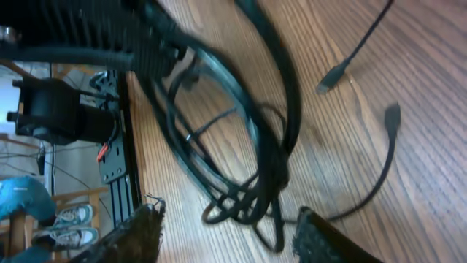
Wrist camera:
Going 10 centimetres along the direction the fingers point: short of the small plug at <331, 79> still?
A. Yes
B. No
A. Yes
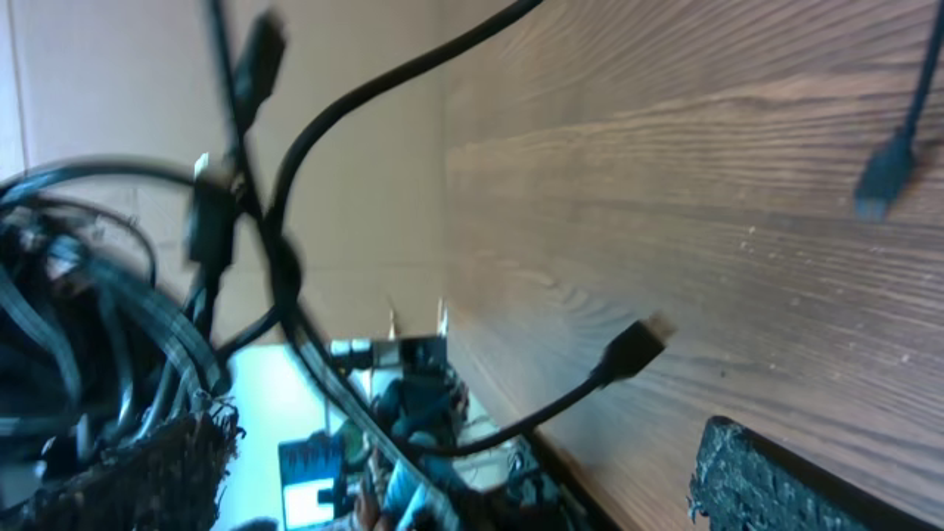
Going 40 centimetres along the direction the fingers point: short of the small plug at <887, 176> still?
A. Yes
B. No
B. No
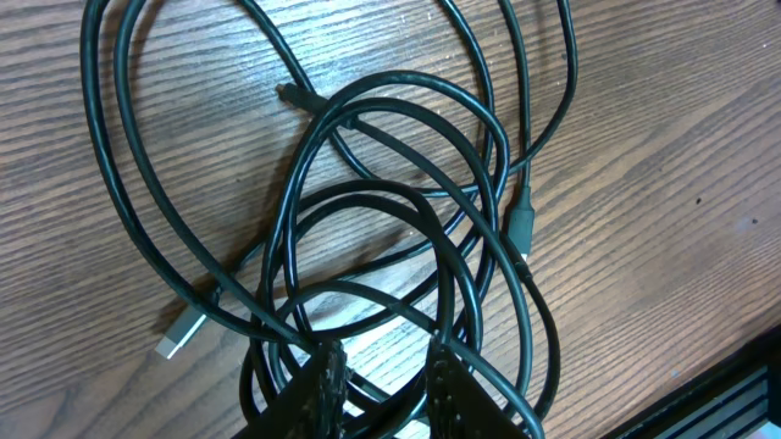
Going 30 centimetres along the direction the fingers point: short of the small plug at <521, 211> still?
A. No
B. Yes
A. No
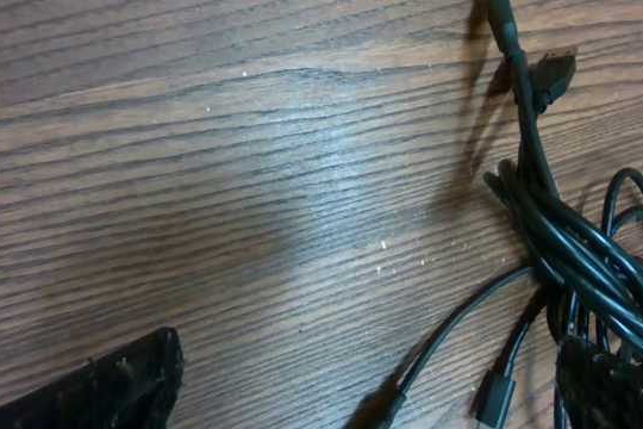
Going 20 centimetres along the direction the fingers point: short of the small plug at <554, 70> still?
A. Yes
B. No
B. No
